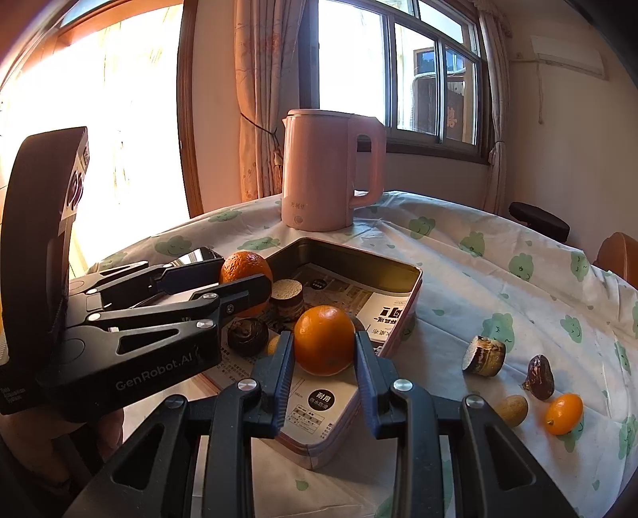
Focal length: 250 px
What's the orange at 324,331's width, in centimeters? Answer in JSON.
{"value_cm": 2.9}
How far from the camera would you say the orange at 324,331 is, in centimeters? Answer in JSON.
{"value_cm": 11.0}
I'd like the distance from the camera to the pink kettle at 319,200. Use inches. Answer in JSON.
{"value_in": 15.9}
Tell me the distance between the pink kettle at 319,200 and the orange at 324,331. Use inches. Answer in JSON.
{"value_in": 13.0}
